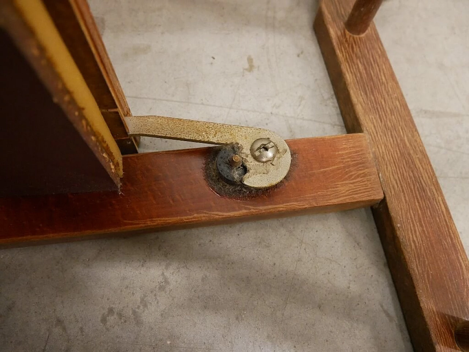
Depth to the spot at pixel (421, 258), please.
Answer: 18.6 cm from the camera.
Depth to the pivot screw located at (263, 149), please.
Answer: 18.2 cm from the camera.
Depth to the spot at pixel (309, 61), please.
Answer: 23.9 cm from the camera.
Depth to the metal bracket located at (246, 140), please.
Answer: 18.3 cm from the camera.
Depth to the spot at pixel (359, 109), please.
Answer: 21.1 cm from the camera.
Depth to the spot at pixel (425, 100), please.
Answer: 23.4 cm from the camera.
